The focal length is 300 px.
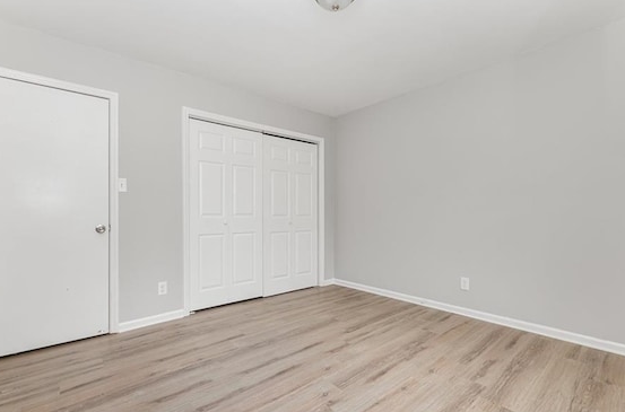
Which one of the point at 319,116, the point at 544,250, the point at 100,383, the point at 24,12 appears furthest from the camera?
the point at 319,116

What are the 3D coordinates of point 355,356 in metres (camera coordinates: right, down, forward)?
(0.32, 1.13, 2.19)

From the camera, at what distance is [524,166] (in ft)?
9.04

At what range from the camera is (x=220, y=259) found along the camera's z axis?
3.39 m

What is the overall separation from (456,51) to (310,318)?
9.38 ft

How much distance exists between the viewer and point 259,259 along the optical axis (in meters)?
3.74

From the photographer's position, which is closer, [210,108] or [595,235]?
[595,235]

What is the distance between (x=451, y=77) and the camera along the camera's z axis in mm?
3253

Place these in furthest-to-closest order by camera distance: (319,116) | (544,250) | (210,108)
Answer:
(319,116) → (210,108) → (544,250)

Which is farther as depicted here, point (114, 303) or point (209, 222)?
point (209, 222)

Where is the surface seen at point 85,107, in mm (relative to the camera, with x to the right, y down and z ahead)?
(-1928, -828, 2558)

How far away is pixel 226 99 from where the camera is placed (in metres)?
3.41

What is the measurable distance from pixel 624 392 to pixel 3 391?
372 centimetres

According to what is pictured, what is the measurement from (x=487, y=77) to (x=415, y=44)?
3.09 feet

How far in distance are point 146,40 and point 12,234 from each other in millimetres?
1838

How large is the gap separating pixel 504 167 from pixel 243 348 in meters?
2.86

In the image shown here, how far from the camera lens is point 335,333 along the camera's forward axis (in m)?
2.61

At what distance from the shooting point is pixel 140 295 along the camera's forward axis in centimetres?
277

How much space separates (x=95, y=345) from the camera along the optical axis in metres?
2.36

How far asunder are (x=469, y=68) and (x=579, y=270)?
209 cm

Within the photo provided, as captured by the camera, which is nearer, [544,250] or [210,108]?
[544,250]

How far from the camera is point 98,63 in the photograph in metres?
2.65

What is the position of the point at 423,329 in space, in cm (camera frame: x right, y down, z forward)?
(102, 114, 272)
